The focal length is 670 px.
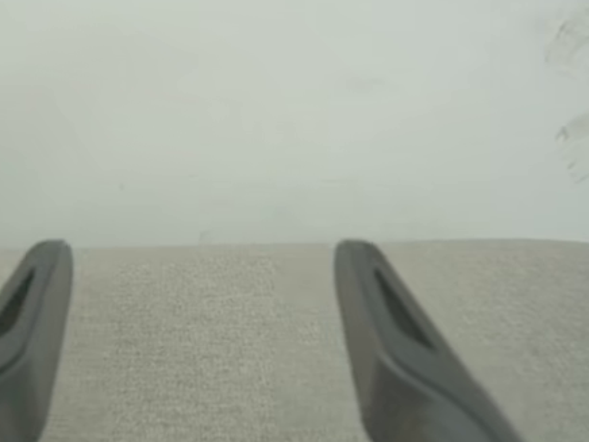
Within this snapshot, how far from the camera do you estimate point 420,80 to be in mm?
620

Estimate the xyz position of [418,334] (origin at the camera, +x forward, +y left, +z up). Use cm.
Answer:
(9.0, -1.6, -1.5)

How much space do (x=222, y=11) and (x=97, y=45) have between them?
11.4 cm

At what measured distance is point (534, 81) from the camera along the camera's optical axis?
2.079 feet

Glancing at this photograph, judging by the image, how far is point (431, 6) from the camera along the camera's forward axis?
593mm

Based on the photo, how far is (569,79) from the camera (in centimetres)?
63.7

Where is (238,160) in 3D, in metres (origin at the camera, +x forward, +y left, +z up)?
(0.629, 0.054, 0.059)

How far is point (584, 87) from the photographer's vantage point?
642 millimetres

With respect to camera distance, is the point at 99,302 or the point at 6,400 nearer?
the point at 6,400

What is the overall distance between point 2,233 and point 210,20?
11.57 inches

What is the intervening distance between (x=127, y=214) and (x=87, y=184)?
1.95 inches

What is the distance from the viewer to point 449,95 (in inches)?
24.76

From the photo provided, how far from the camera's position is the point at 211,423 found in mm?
287

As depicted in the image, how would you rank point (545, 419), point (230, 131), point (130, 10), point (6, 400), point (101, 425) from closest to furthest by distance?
point (6, 400) < point (101, 425) < point (545, 419) < point (130, 10) < point (230, 131)

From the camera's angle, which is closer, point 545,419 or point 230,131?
point 545,419

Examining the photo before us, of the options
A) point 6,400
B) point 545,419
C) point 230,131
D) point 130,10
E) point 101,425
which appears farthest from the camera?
point 230,131

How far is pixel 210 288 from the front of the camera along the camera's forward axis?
39.5cm

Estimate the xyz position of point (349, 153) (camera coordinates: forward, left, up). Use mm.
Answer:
(641, -50, 65)

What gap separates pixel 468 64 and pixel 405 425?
578mm

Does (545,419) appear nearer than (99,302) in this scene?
Yes

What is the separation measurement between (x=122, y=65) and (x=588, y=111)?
1.417ft

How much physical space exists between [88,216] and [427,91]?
0.343 m

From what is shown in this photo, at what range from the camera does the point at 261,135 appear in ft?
2.039
